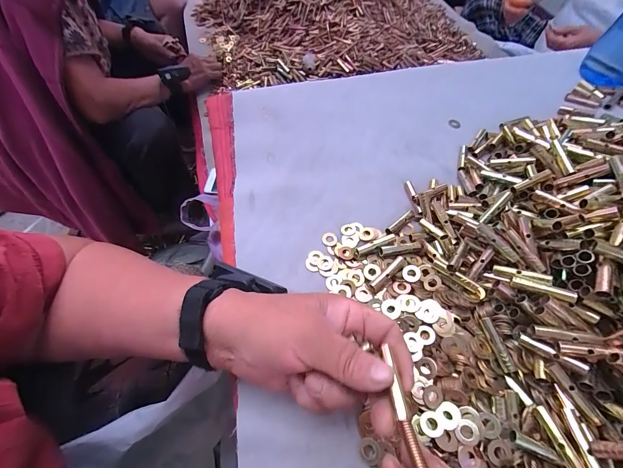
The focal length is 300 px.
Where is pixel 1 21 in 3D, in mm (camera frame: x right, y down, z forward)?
(-508, -349, 490)

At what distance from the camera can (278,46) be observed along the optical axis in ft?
2.875

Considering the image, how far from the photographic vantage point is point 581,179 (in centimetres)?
30.3

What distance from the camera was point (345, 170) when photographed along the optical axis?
363 millimetres

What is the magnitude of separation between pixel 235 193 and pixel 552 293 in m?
0.319

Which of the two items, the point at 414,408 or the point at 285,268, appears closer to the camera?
the point at 414,408

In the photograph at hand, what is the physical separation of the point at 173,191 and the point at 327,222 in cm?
59.2

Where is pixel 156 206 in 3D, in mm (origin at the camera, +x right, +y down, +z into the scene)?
(-415, -74, 802)

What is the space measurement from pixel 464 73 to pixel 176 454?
2.422 ft

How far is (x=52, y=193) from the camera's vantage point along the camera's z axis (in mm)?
716

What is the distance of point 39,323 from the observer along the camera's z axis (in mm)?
238

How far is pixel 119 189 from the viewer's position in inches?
28.76

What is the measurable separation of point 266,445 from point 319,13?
101.5cm

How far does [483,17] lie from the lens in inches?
42.57

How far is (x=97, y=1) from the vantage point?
79.6 centimetres

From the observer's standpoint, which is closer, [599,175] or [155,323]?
[155,323]

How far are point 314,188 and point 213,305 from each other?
7.25 inches

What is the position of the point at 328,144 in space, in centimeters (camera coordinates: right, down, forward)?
(2.1, -11.2, 37.8)

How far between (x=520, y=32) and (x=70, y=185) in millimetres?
1513

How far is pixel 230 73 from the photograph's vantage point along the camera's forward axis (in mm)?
795

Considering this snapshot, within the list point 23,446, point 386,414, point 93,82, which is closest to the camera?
point 386,414

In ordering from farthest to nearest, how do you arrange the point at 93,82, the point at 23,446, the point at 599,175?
the point at 93,82 → the point at 599,175 → the point at 23,446

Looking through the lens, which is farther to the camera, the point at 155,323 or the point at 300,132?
the point at 300,132
